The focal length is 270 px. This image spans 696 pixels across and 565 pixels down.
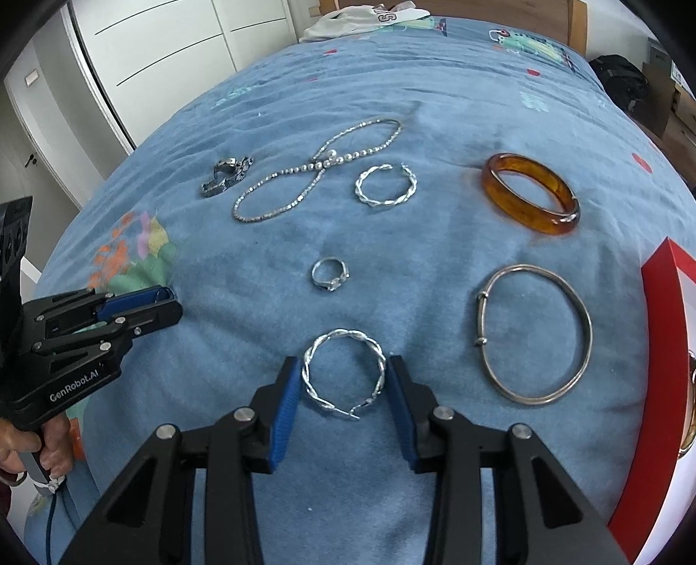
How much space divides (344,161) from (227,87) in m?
0.60

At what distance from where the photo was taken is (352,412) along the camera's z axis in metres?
0.10

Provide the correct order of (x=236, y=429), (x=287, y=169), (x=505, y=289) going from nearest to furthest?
(x=236, y=429), (x=505, y=289), (x=287, y=169)

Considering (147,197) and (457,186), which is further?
(147,197)

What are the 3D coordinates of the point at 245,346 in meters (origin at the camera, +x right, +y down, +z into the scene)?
(-0.052, 0.033, 0.127)

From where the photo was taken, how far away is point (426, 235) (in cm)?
14.1

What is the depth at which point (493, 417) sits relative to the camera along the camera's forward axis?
8.9 cm

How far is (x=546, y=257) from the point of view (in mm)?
119

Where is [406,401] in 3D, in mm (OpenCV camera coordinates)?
(20, 39, 81)

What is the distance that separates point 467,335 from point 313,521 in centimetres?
10.7

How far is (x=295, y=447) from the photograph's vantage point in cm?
9.8

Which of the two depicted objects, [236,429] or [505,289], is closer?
[236,429]

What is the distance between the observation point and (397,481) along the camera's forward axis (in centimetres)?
8.4

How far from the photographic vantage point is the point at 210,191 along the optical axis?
0.675 feet

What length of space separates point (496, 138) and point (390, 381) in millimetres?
214

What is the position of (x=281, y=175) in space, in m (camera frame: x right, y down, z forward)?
(-0.052, -0.085, 0.195)

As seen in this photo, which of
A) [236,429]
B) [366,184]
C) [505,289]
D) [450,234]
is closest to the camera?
[236,429]

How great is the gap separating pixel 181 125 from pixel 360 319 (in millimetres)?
527

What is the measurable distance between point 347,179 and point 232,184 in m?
0.10

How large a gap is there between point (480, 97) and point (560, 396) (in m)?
0.33

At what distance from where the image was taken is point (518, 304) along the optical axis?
0.11 metres

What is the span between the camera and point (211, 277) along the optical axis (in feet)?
0.51

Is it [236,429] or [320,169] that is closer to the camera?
[236,429]
